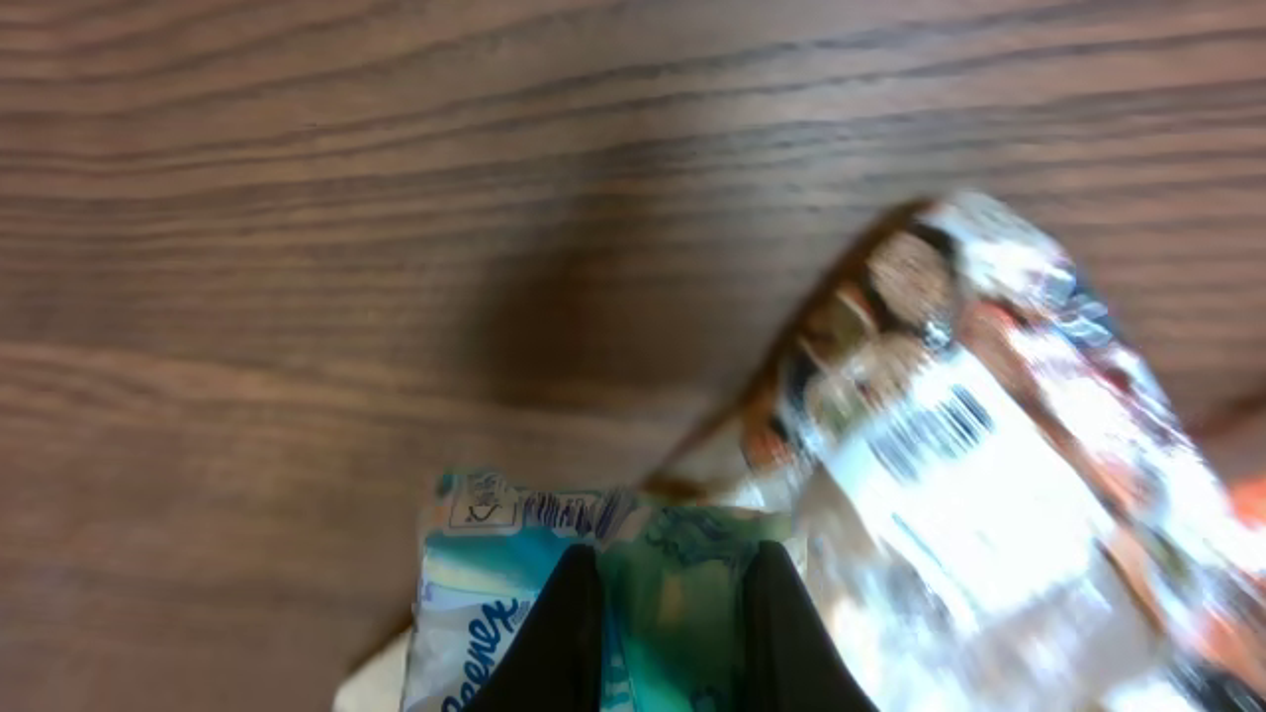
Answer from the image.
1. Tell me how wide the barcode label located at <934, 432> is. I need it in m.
I'd estimate 0.014 meters.
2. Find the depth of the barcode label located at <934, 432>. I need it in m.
It's 0.136 meters away.
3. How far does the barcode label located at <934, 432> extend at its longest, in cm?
Approximately 2.4 centimeters.
